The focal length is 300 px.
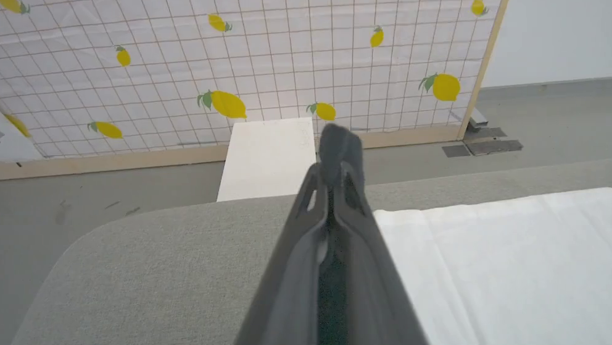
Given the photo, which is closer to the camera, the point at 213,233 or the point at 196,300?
the point at 196,300

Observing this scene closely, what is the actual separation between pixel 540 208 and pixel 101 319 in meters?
0.471

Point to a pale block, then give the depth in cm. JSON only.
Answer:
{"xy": [267, 157], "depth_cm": 75.9}

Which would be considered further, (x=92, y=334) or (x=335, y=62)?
(x=335, y=62)

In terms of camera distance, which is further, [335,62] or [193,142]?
[193,142]

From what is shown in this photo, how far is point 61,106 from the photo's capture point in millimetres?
790

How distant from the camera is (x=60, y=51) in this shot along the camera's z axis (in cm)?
68.5

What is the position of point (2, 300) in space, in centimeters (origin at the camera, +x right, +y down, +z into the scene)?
(-71.5, 30.2, 72.4)

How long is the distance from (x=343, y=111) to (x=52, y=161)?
893 mm

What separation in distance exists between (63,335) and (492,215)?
44.7 cm

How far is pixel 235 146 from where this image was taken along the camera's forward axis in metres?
0.796

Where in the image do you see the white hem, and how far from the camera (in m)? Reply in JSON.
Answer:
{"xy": [541, 247], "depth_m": 0.299}

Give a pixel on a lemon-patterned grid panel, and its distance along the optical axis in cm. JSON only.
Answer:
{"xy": [232, 31], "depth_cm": 67.6}

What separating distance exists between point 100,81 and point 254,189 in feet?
1.566

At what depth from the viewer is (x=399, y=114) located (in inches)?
34.16

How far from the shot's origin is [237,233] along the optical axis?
35.4cm

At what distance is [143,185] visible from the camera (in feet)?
3.050

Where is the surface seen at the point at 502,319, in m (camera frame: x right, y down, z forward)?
(0.166, 0.125, 0.256)

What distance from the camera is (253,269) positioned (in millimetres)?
317

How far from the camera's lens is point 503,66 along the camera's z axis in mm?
963
